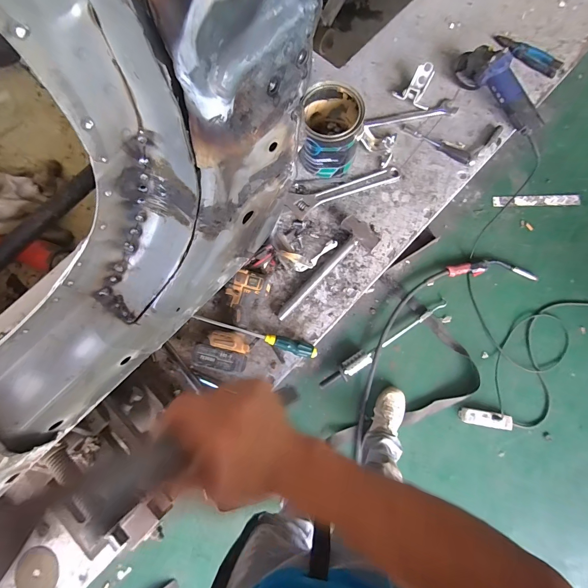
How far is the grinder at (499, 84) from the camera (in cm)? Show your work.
Edges: (481, 45), (522, 133)
True span across the line of sight ~ 26.2 cm
Span in the image = sqrt((522 - 481)**2 + (133 - 45)**2) = 97 px
Focal length ~ 320 px
Depth = focal length * true span / span in the image = 320 * 26.2 / 97 = 86.4 cm
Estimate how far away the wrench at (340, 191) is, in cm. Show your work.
Edges: (285, 206), (400, 176)
True span across the line of sight ~ 32.2 cm
Span in the image = sqrt((400 - 285)**2 + (206 - 176)**2) = 119 px
Depth = focal length * true span / span in the image = 320 * 32.2 / 119 = 86.6 cm
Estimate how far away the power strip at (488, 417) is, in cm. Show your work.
Edges: (457, 414), (513, 423)
True span across the line of sight ~ 21.2 cm
Span in the image = sqrt((513 - 457)**2 + (423 - 414)**2) = 57 px
Depth = focal length * true span / span in the image = 320 * 21.2 / 57 = 119.0 cm
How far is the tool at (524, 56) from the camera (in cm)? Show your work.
Edges: (493, 36), (559, 71)
True span across the line of sight ~ 22.2 cm
Span in the image = sqrt((559 - 493)**2 + (71 - 36)**2) = 75 px
Depth = focal length * true span / span in the image = 320 * 22.2 / 75 = 94.7 cm
